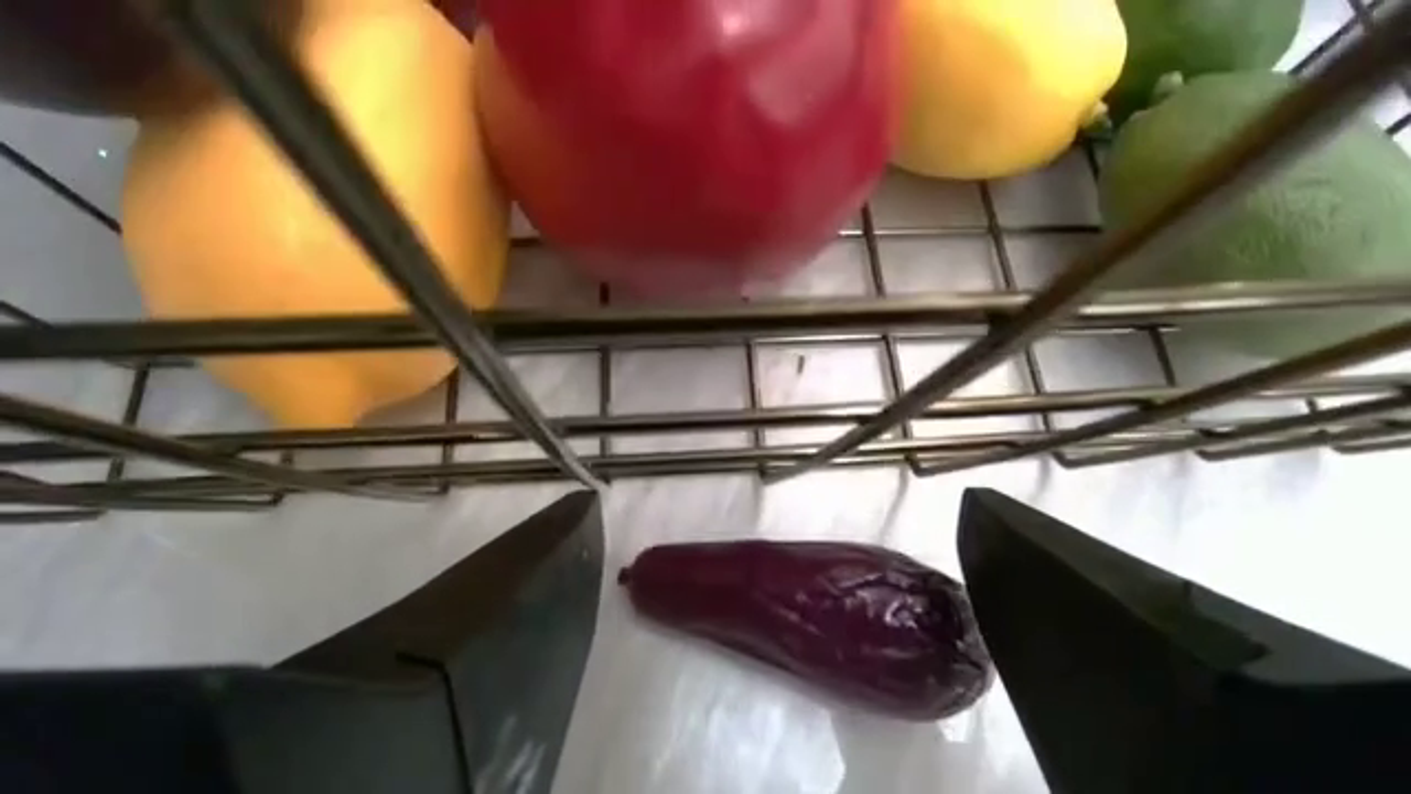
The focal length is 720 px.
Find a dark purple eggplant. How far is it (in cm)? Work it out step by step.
Pixel: (816, 625)
Endpoints: (791, 678), (831, 542)
Span in pixels = √((831 - 791)² + (678 - 542)²) = 142 px
Real span ≈ 2.3 cm
Distance from the camera = focal length · real span / span in pixels = 720 · 2.3 / 142 = 11.7 cm
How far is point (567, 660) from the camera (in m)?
0.09
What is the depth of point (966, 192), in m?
0.17
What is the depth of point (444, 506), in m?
0.13
